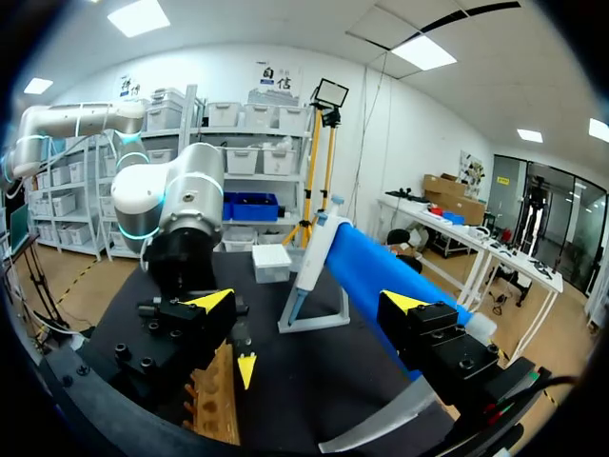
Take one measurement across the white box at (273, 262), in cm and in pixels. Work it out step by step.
Physical span ~ 10.3 cm
Endpoints: (254, 265), (290, 261)
Span in the image = sqrt((290 - 254)**2 + (265 - 261)**2) = 36 px
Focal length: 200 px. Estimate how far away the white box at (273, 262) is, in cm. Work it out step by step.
Distance from the camera = focal length * physical span / span in the image = 200 * 10.3 / 36 = 57.2 cm
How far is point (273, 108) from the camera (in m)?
1.607
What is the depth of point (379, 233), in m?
2.883
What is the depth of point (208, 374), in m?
0.186
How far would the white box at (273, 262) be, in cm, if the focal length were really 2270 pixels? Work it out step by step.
Distance from the camera = focal length * physical span / span in the image = 2270 * 10.3 / 36 = 649.5 cm
